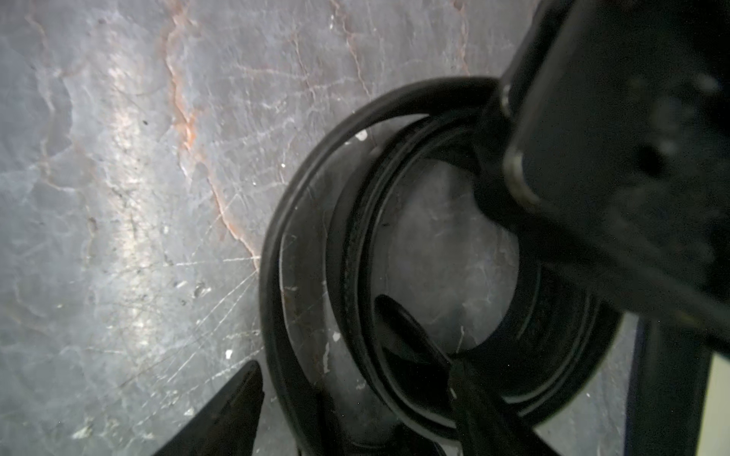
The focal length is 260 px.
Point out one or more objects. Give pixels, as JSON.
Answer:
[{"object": "belt coil", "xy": [274, 277]}]

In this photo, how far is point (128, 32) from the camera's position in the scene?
10.7cm

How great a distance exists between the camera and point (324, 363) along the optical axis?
12.7cm

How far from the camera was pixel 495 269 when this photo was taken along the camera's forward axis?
14.5 cm

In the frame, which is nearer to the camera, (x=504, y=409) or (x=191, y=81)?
(x=504, y=409)

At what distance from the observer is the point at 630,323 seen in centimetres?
14.4

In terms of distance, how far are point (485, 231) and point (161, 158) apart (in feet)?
0.539

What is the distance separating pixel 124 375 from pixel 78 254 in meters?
0.050

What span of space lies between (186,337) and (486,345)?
0.146m

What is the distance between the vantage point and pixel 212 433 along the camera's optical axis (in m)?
0.063

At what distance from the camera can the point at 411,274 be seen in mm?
137

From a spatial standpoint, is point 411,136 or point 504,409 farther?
point 411,136

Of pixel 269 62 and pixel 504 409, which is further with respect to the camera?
pixel 269 62

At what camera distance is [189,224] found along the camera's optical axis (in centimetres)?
11.2

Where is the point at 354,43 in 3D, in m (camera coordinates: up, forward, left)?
(0.086, 0.128, 0.002)

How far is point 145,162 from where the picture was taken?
10.9 centimetres

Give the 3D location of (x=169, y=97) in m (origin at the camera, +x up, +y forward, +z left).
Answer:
(0.053, 0.112, 0.083)

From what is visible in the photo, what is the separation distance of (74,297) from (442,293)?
0.543 feet
